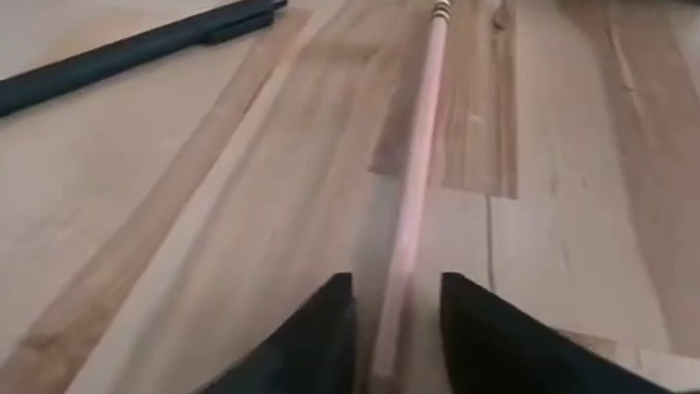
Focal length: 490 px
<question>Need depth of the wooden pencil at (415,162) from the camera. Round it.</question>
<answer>Roughly 15 cm from the viewpoint.</answer>
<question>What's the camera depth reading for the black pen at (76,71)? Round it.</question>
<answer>It's 17 cm away.</answer>
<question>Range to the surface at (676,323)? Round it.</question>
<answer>Approximately 11 cm.</answer>
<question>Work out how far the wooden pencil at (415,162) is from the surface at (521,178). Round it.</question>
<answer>Around 3 cm.</answer>
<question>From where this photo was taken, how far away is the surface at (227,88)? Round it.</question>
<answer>18 cm.</answer>
